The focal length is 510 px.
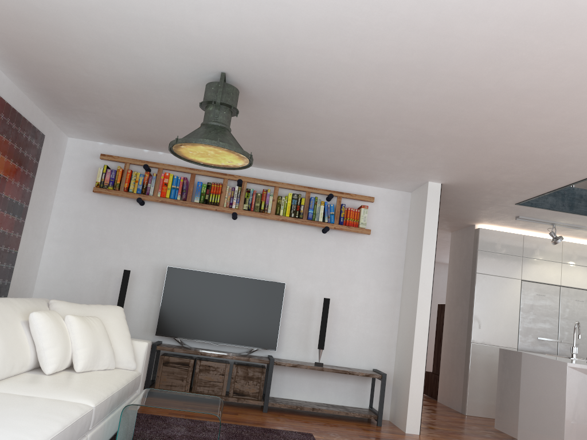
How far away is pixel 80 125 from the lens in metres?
5.05

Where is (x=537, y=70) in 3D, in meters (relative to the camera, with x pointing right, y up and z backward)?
(1.38, 0.85, -2.88)

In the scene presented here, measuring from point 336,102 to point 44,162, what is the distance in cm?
308

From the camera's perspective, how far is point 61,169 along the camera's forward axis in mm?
5449

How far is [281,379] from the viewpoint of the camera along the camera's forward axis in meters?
5.34

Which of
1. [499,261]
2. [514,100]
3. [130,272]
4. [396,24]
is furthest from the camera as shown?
[499,261]

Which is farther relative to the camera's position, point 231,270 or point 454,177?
point 231,270

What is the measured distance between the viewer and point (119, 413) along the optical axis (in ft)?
10.7

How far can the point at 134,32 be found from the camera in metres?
3.07

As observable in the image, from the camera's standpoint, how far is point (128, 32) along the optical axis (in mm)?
3082

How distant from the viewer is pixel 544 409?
15.9 feet

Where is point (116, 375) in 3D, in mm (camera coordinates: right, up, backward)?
(-1199, -1052, -3437)

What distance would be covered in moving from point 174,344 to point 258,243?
53.8 inches

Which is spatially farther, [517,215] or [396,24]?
[517,215]

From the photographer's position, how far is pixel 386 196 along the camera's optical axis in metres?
5.80

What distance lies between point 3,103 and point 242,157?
2121 mm

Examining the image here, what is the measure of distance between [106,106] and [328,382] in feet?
11.5

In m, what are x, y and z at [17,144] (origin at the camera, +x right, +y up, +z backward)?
(-2.37, 0.65, -4.37)

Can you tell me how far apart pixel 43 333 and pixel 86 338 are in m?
0.33

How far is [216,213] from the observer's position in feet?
18.2

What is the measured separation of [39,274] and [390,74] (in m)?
4.12

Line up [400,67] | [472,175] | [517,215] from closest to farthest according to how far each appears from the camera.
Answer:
[400,67]
[472,175]
[517,215]

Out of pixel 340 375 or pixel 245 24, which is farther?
pixel 340 375
